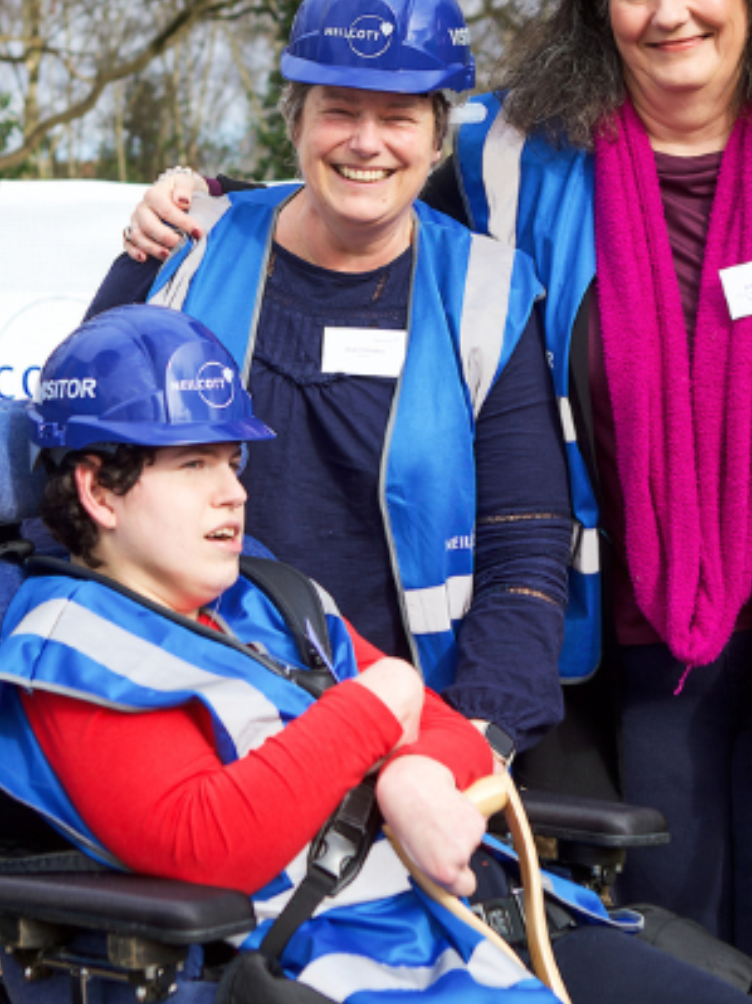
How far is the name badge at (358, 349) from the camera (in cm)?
260.4
